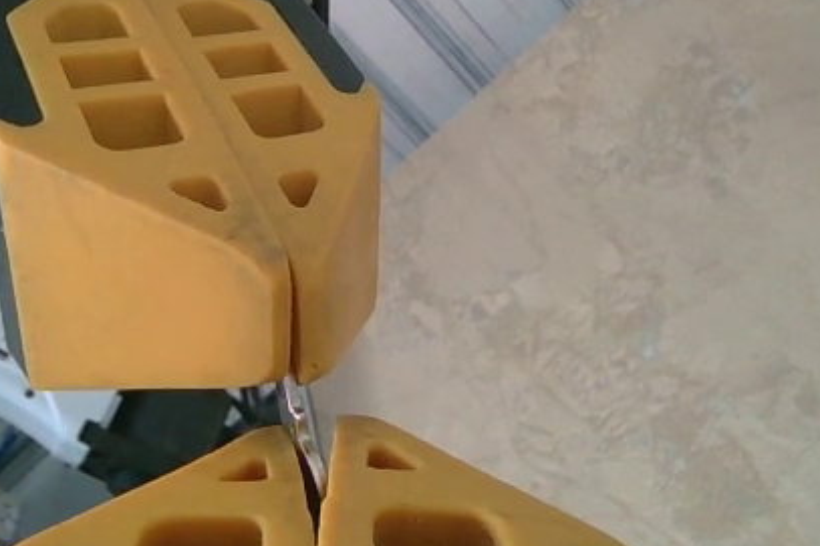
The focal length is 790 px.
| wrist-cam fingertip alignment to the key seen at [303, 422] | 0.3 centimetres to the left; 0.9 centimetres up. |
| depth to the key seen at [303, 422] | 9.0 centimetres. |
